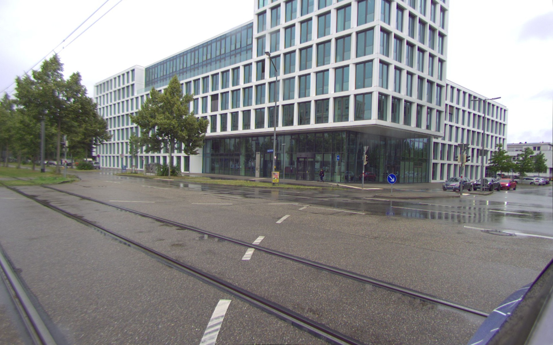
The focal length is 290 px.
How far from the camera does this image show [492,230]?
311 inches

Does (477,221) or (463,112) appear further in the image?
(463,112)

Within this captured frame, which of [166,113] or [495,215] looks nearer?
[495,215]

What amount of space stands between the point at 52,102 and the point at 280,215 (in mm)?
25551

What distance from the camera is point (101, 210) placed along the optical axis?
852 cm

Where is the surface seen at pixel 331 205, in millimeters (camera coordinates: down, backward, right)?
(1447, -11847, 2428)

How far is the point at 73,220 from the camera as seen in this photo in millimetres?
6905

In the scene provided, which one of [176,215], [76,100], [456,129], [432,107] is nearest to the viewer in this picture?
[176,215]

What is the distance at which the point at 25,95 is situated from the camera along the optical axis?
24148 millimetres

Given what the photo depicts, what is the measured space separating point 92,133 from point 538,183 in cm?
8430

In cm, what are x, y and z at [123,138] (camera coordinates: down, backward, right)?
(-781, -7464, -3911)

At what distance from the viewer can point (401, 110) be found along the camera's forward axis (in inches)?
1325

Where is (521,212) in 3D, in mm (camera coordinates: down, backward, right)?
(1828, -12670, 11014)

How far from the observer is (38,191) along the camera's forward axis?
1274 cm

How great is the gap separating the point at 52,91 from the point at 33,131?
1058 cm

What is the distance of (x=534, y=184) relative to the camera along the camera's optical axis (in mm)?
54479

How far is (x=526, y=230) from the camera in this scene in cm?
800

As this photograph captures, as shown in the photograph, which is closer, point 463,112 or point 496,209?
point 496,209

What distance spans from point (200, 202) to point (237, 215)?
341cm

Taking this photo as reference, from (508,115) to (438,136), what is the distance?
4601 cm

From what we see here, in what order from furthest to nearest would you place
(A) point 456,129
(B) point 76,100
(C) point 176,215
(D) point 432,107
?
(A) point 456,129
(D) point 432,107
(B) point 76,100
(C) point 176,215

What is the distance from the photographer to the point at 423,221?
29.1 ft

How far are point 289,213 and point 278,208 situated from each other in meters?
1.16
